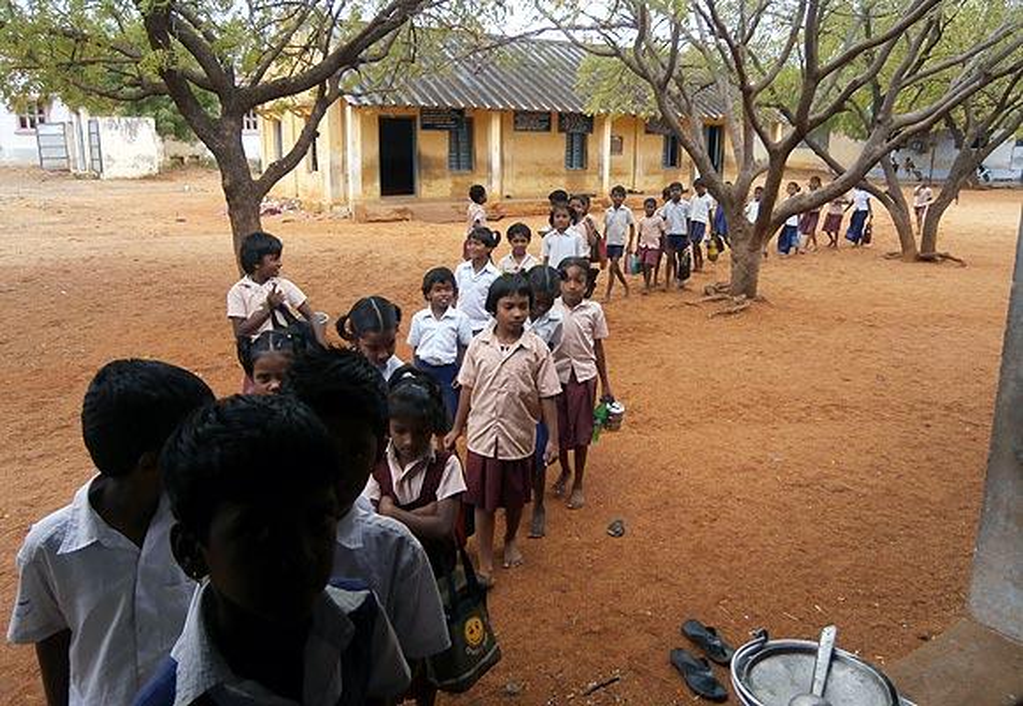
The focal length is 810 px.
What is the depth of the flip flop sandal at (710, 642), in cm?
333.2
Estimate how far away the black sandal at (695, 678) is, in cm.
311.4
